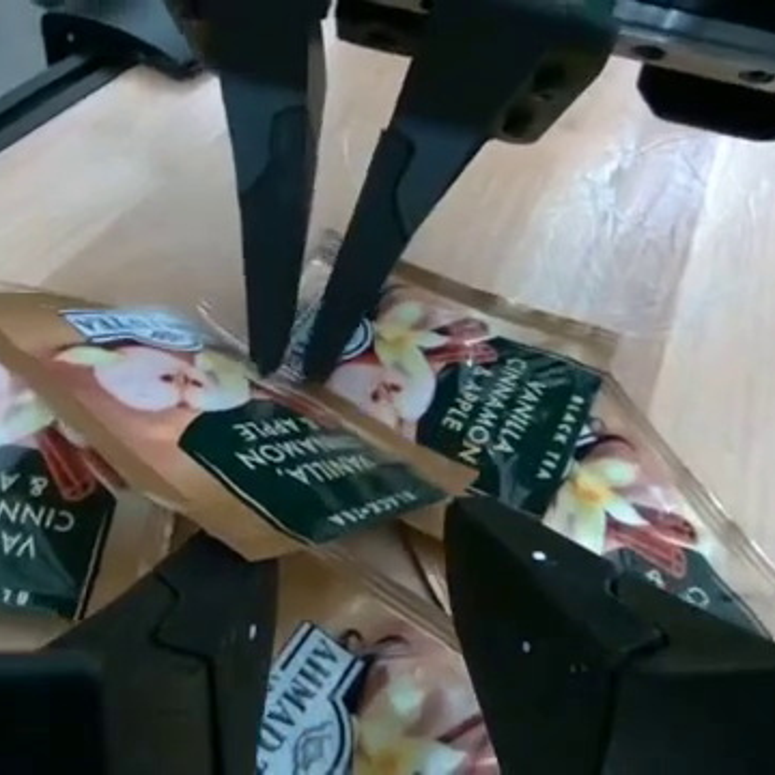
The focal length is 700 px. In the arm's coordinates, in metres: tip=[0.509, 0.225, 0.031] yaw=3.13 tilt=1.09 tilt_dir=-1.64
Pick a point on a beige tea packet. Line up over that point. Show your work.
Beige tea packet: at (369, 711)
Spot straight below the gripper: (360, 508)
Error right in the picture ≈ 0.004 m
Error up in the picture ≈ -0.024 m
Picture right, in the arm's axes = (cos(yaw), sin(yaw)) = (cos(3.13), sin(3.13)) = (-1.000, 0.012)
Picture up, in the arm's axes = (-sin(yaw), cos(yaw)) = (-0.012, -1.000)
Move = error right × picture right + error up × picture up = 0.004 × (-1.000, 0.012) + (-0.024) × (-0.012, -1.000) = (-0.004, 0.024) m
Goal = tip + move = (0.509, 0.225) + (-0.004, 0.024) = (0.505, 0.249) m
Distance to move = √((-0.004)² + 0.024²) = 0.024 m
Already lined up (within 0.02 m)? 0.024 ≥ 0.02, so no
